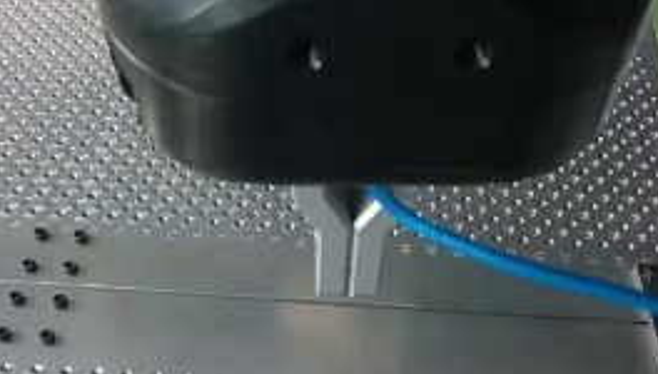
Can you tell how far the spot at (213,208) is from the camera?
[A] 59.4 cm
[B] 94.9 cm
A
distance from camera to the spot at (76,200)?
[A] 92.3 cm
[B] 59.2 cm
B
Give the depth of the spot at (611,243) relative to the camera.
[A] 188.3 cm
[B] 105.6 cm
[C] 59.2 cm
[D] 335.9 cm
C
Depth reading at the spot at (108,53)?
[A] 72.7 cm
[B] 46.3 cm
A
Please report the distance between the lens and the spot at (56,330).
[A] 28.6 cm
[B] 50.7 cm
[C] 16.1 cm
B
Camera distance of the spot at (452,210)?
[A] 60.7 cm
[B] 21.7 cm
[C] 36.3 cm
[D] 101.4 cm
A
